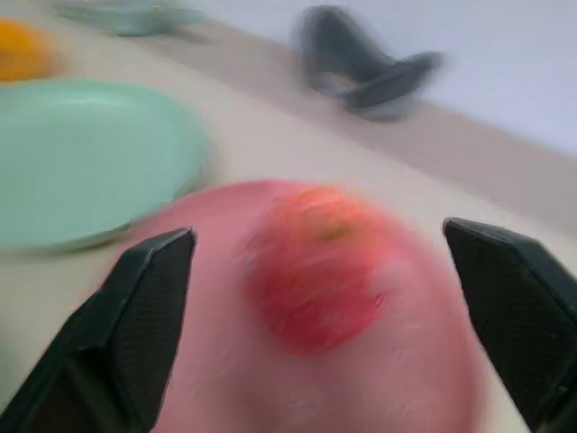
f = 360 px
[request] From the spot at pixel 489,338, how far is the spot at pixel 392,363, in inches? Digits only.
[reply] 4.7
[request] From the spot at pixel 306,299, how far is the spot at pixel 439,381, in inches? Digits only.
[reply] 3.2
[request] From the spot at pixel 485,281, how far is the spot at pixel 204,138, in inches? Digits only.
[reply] 11.3
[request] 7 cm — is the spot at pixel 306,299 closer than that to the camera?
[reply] nope
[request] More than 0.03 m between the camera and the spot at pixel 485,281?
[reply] yep
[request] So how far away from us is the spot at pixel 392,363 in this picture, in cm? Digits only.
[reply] 18.8
